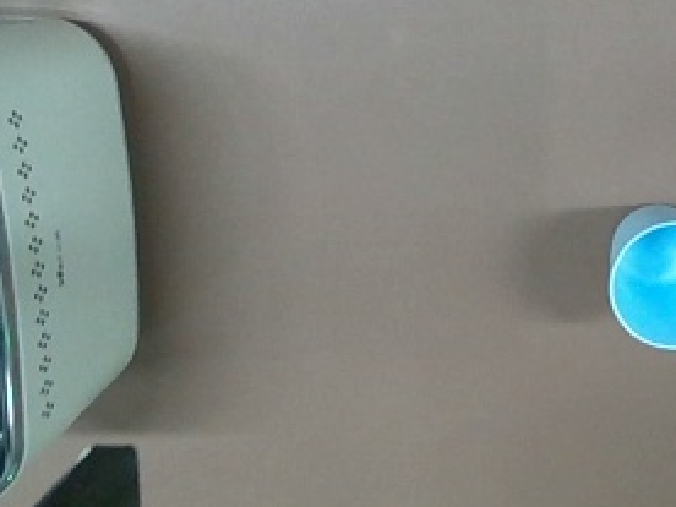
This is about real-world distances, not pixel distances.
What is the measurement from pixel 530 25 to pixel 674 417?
28.5 centimetres

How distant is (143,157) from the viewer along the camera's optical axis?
654mm

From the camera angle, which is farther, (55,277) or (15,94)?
(55,277)

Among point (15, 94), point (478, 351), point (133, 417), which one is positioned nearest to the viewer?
point (15, 94)

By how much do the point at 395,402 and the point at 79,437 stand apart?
22.8 centimetres

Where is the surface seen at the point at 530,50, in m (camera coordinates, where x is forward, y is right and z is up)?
(0.586, 0.122, 0.129)

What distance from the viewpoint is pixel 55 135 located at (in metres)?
0.547

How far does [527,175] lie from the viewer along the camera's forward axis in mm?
609

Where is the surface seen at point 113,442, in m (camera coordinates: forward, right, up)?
(0.720, -0.155, -0.131)

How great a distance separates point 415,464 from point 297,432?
85mm

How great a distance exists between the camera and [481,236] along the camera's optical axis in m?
0.627

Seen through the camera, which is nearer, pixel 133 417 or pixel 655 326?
pixel 655 326

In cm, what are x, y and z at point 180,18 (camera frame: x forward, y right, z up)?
(62.3, -10.1, 15.3)

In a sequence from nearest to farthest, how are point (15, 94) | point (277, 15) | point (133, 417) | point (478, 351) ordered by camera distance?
point (15, 94), point (277, 15), point (478, 351), point (133, 417)

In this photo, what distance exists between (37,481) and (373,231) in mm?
311

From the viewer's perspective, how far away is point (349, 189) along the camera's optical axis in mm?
635

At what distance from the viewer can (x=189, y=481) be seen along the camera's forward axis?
718mm

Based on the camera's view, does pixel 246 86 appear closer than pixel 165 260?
Yes

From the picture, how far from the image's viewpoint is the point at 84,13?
633mm

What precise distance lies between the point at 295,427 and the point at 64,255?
0.712 feet

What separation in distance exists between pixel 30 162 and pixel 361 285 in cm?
23.0

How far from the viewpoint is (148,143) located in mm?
651

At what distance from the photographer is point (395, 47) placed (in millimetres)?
602
